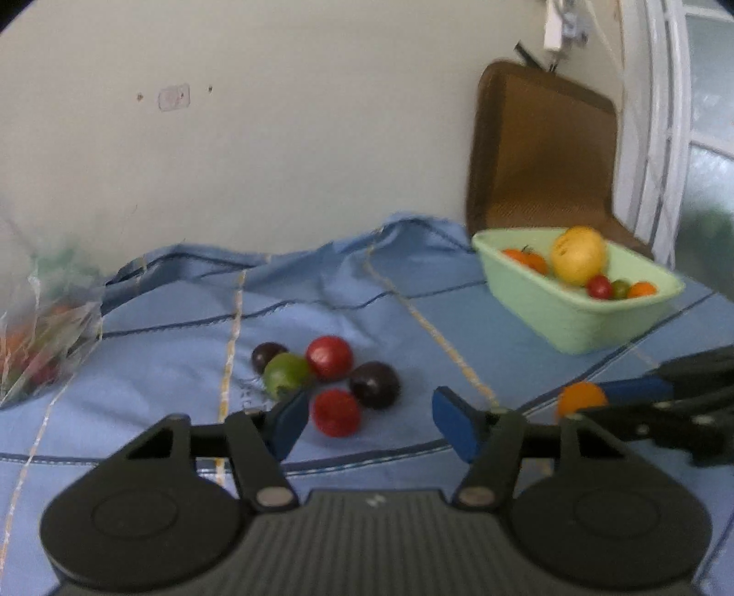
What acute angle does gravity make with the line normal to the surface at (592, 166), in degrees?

88 deg

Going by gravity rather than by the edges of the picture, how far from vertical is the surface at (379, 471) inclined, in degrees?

90 deg

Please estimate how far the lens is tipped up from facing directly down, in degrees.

63 deg

